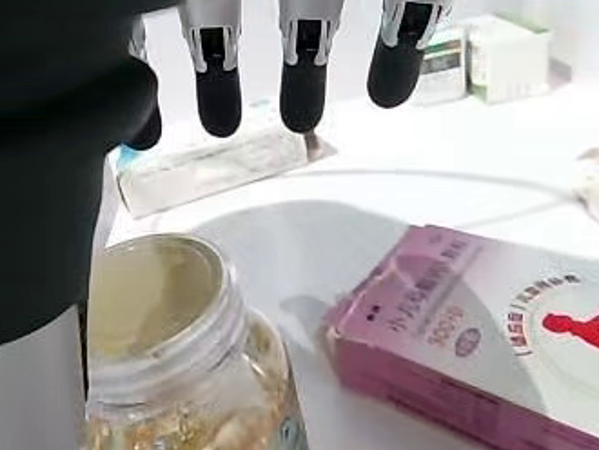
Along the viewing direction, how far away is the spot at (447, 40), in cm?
About 40.4 centimeters from the camera.
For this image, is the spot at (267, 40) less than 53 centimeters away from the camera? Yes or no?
yes
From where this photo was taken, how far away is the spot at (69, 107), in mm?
Around 51 millimeters.
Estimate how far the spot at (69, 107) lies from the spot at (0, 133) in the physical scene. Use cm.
Best guess: 0.7 centimeters.
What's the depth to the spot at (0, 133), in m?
0.047 meters from the camera.
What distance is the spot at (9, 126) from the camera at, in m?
Somewhere near 0.048 meters.
